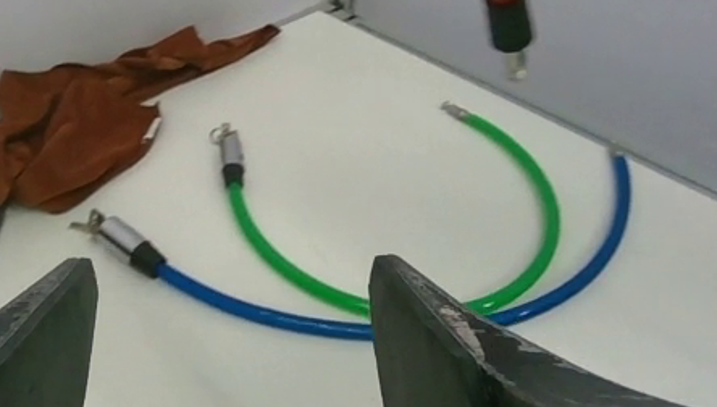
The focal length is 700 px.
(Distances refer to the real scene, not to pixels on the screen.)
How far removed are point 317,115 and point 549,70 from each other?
0.961 ft

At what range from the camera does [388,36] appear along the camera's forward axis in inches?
38.22

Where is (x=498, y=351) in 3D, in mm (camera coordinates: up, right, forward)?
(-20, 18, 97)

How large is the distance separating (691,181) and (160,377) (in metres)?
0.60

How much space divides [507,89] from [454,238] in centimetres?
33.9

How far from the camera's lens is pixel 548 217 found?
0.65 m

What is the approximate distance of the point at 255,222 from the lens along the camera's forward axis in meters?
0.60

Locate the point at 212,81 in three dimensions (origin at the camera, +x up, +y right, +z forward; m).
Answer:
(0.135, -0.163, 0.756)

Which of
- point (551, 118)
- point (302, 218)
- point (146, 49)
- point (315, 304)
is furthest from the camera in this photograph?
point (551, 118)

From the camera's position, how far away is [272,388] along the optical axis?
478 mm

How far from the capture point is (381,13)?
963mm

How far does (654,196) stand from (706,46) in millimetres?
164

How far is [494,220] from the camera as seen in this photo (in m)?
0.64

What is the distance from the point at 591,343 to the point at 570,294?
0.145 feet

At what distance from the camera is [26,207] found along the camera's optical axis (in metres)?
0.57

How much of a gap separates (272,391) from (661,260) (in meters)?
0.35

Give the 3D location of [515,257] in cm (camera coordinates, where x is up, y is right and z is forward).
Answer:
(-4.5, 12.7, 61.1)

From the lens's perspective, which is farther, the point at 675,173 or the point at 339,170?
the point at 675,173

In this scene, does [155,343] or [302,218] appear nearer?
[155,343]

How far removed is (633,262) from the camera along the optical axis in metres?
0.63

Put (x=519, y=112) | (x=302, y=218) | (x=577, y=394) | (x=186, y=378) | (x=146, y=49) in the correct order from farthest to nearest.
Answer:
1. (x=519, y=112)
2. (x=146, y=49)
3. (x=302, y=218)
4. (x=186, y=378)
5. (x=577, y=394)

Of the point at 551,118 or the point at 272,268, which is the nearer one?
the point at 272,268

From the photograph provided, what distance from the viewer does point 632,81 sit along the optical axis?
2.612 feet
